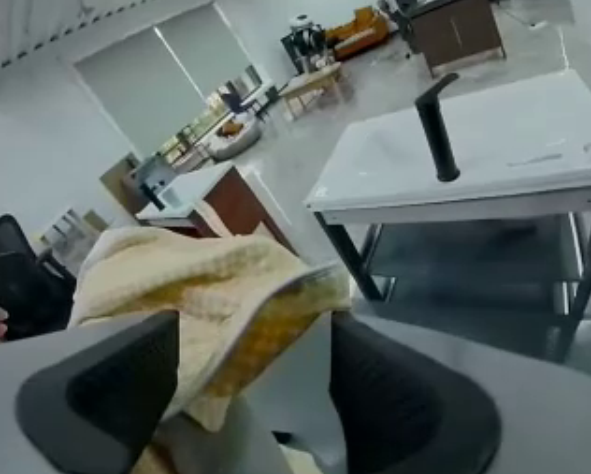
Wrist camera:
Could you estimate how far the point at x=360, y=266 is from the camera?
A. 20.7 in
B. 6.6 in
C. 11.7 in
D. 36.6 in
D
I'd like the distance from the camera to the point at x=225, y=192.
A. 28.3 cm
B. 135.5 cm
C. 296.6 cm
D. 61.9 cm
B
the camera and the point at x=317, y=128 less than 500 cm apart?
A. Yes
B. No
A
